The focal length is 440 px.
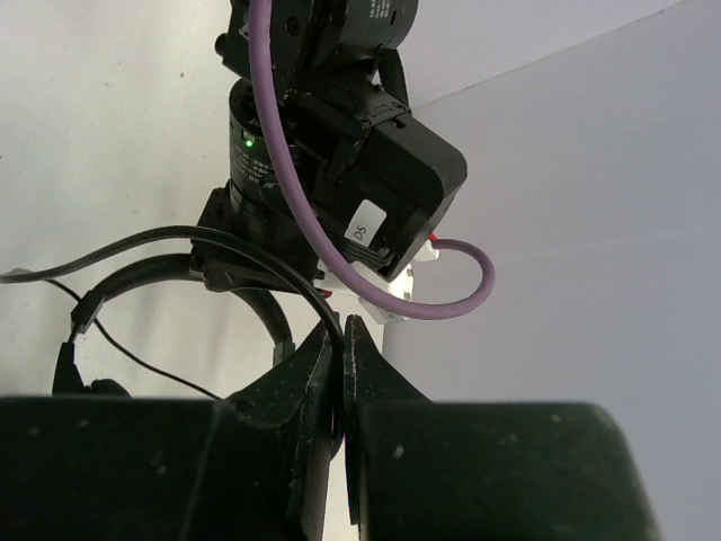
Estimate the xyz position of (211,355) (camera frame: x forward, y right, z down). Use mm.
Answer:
(544, -185, 97)

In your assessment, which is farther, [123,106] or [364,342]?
[123,106]

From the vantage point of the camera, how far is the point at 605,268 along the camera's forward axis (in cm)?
65.2

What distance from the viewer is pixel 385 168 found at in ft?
0.647

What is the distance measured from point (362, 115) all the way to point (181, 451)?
0.183 m

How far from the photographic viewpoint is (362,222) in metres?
0.207

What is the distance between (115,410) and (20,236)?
0.474m

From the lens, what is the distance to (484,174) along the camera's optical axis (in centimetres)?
83.3

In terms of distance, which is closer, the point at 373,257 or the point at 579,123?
the point at 373,257

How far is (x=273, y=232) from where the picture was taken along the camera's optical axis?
264 mm

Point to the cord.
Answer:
(215,237)

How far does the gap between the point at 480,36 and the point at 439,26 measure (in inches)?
3.05

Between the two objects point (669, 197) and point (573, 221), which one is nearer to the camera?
point (669, 197)

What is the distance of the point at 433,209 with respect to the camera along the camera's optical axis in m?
0.195

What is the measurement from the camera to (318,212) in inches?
8.63

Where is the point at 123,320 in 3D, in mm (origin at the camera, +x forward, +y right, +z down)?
(466, -253, 46)

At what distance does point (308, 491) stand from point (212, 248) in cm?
24.5

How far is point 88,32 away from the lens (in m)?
0.476
